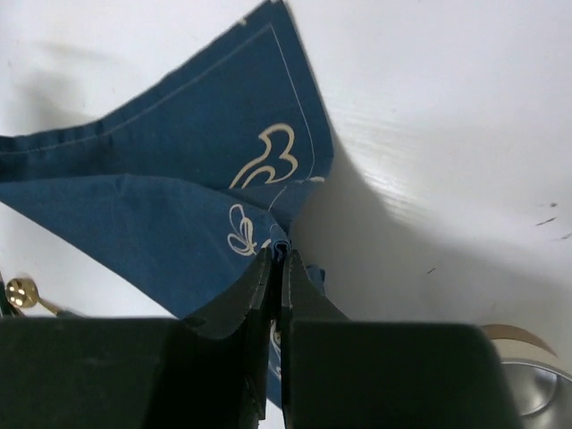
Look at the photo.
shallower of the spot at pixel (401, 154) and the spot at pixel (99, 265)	the spot at pixel (401, 154)
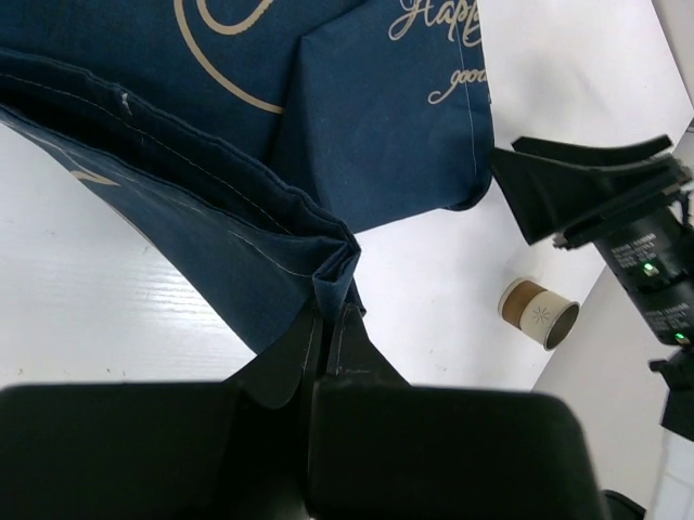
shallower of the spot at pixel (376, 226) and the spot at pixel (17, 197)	the spot at pixel (17, 197)
